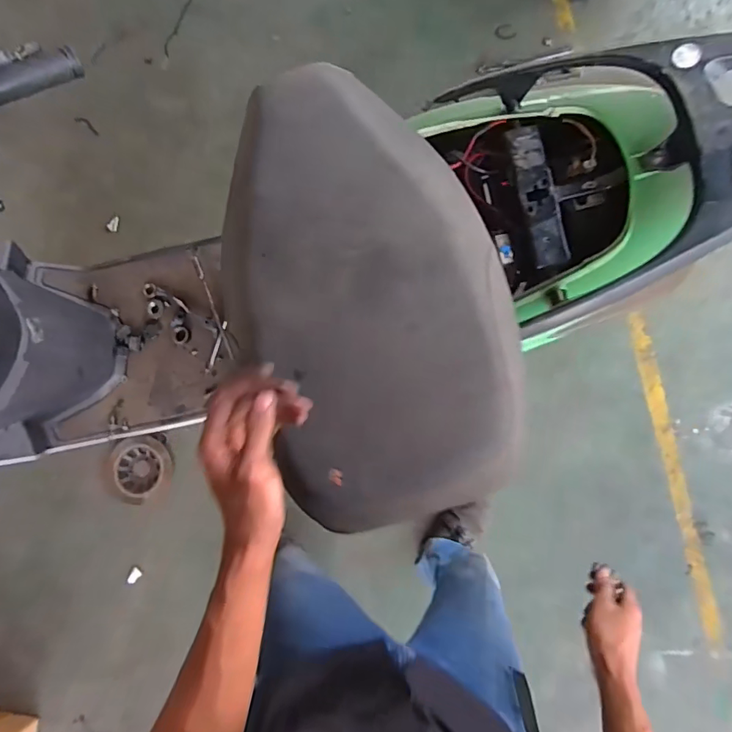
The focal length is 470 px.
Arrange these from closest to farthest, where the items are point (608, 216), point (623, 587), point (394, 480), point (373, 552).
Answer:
point (394, 480), point (623, 587), point (608, 216), point (373, 552)

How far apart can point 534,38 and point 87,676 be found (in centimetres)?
254.3

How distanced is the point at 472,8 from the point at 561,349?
1.203m

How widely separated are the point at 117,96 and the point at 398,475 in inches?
72.02

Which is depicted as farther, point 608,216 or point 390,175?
point 608,216

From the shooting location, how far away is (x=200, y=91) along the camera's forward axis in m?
1.696

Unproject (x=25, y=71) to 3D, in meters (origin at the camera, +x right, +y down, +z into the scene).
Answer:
(-0.396, -0.342, 0.547)

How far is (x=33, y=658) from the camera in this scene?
1.533 meters

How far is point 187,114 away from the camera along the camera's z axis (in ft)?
5.600

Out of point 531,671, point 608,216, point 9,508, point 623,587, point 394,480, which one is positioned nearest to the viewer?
point 394,480

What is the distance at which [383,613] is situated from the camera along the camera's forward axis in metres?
1.433

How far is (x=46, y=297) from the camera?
930 millimetres

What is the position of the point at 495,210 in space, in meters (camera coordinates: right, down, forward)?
(0.226, -0.272, 0.824)

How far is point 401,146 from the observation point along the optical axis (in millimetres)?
599

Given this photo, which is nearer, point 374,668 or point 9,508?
point 374,668

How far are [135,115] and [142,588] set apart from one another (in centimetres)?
161.7

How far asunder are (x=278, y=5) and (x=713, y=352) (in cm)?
185.5

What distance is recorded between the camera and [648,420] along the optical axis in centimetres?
138.0

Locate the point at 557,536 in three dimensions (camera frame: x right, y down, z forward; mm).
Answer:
(530, 473, 1304)

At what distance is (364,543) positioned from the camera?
1474mm

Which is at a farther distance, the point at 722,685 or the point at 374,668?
the point at 722,685

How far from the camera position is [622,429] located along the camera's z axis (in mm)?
1366

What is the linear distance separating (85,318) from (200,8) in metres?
1.341
